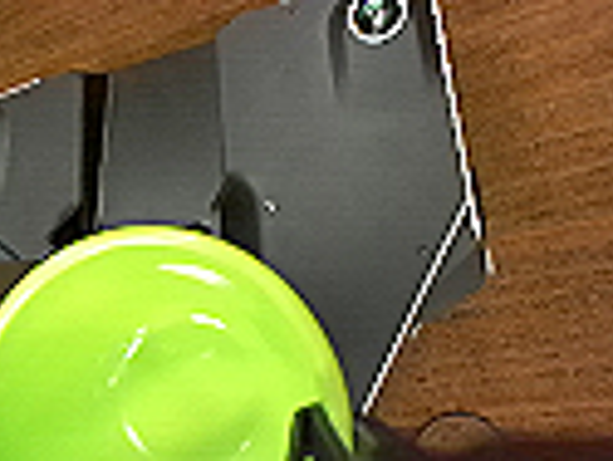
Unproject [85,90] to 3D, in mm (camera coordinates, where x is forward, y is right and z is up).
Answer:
(543, -283, 180)

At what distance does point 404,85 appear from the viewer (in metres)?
0.427

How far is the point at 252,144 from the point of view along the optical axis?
45.8 centimetres

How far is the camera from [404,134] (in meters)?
0.421

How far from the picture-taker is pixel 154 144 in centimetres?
53.7

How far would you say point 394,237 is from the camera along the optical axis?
40.6 cm

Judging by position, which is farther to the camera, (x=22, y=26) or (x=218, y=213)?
(x=22, y=26)

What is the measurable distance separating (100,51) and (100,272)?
60.1 cm

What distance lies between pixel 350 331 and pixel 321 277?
5.5 cm

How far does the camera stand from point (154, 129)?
542 mm

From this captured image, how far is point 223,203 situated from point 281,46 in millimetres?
182

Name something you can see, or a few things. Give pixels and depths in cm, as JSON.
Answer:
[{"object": "lime green bowl", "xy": [149, 355], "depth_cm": 16.4}]

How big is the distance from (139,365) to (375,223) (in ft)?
0.939

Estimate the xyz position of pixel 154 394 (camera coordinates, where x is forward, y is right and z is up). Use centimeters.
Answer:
(16.1, -5.7, -6.2)

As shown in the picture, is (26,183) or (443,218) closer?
(443,218)

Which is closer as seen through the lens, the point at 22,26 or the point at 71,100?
the point at 71,100

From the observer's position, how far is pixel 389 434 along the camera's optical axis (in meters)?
0.122

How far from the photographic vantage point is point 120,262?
15.0 centimetres
